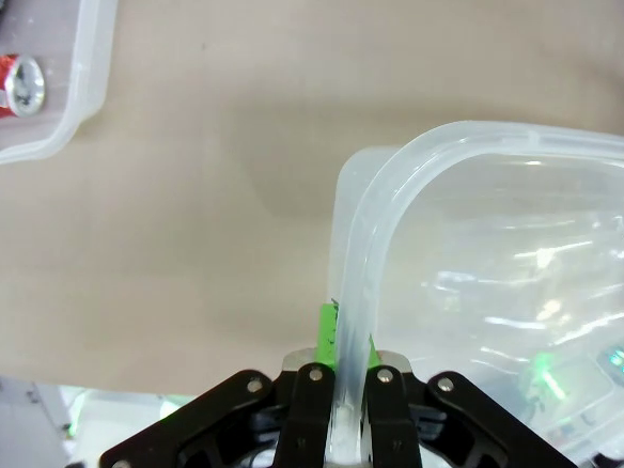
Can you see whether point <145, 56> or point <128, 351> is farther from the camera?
Point <128, 351>.
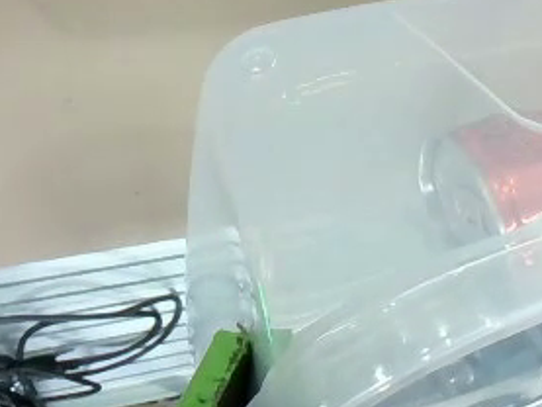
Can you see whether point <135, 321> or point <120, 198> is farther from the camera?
Point <135, 321>.
